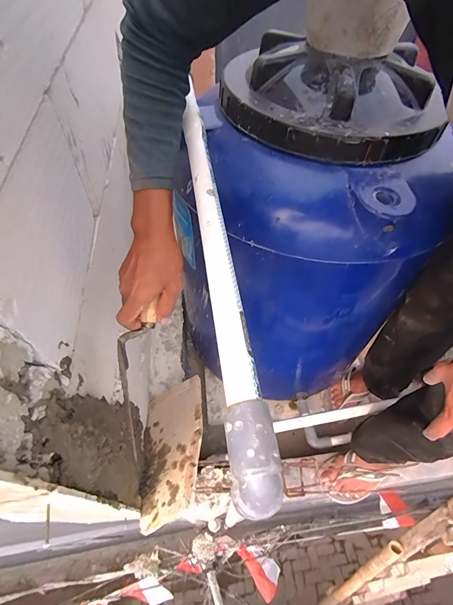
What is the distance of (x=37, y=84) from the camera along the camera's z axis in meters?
0.357

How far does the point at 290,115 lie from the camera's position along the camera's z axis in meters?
0.518

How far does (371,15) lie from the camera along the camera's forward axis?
49.2 cm

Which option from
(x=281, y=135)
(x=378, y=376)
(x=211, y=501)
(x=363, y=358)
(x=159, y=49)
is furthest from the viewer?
(x=363, y=358)

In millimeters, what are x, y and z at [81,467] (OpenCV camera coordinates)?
(-187, 213, 412)

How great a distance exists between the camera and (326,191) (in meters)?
0.515

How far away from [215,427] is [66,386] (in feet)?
2.679

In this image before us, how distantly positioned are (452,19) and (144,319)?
1.410ft

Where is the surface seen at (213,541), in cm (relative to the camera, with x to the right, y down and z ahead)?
(-3.4, 63.7, 85.0)

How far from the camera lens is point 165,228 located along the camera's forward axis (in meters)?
0.408

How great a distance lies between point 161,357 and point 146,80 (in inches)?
31.70

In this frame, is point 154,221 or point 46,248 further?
point 154,221

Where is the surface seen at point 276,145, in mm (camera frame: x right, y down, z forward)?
(83, -258, 527)

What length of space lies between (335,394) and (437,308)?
54.1cm

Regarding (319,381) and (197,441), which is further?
(319,381)

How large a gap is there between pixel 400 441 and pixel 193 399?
47.4 centimetres

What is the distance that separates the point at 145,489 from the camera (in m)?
0.696

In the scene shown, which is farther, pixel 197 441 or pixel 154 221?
pixel 197 441

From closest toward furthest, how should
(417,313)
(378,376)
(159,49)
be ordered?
(159,49), (417,313), (378,376)

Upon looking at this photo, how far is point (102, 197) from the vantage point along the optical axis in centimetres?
58.5

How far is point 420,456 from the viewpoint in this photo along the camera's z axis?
65.5 cm

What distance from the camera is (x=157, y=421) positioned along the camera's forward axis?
32.68 inches

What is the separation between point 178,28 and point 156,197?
163 millimetres
